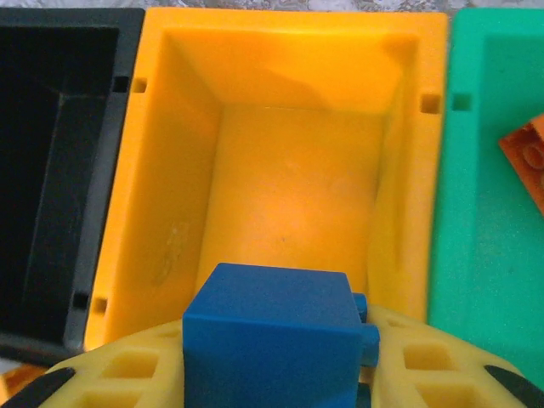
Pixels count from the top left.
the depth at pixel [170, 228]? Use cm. 15.9cm, roughly.
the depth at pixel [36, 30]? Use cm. Its depth is about 15.1cm.
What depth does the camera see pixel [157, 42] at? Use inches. It's 5.3in away.
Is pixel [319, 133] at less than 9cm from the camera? No.
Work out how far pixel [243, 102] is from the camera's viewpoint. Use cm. Approximately 19.8cm.
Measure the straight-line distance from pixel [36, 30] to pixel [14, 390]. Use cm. About 19.5cm, straight-line.
